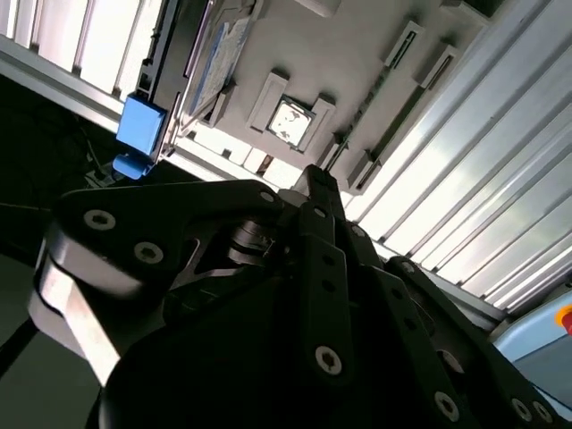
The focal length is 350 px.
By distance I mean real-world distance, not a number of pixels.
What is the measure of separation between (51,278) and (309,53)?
0.922 ft

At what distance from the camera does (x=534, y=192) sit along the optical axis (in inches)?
14.19

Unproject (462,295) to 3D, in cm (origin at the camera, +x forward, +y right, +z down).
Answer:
(43.5, 22.0, 10.2)

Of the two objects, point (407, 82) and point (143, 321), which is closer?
point (143, 321)

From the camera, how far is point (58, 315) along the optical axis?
0.080 metres

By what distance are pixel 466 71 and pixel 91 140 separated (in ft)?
4.211

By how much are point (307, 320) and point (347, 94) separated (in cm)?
28.2

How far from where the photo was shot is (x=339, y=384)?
6.1 centimetres

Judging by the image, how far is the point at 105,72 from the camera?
33.0cm

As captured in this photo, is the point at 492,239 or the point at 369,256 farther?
the point at 492,239

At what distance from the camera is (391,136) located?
13.03 inches

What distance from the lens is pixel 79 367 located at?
1.199 m

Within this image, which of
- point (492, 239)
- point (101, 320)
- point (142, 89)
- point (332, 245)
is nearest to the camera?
point (101, 320)

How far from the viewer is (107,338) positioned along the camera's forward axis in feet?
0.215

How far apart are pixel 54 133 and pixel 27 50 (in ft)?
3.643

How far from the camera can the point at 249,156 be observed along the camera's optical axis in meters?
0.365

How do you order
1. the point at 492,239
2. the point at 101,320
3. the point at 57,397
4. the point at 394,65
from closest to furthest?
the point at 101,320 → the point at 394,65 → the point at 492,239 → the point at 57,397

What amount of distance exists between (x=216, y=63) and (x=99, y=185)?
1.277 meters

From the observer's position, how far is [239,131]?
13.50 inches

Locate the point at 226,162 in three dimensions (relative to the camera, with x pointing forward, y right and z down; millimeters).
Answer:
(371, -61, -53)

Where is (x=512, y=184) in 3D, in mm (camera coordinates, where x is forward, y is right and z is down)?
(358, 233, -29)

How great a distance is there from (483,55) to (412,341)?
1.016 feet

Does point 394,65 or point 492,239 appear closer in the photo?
point 394,65
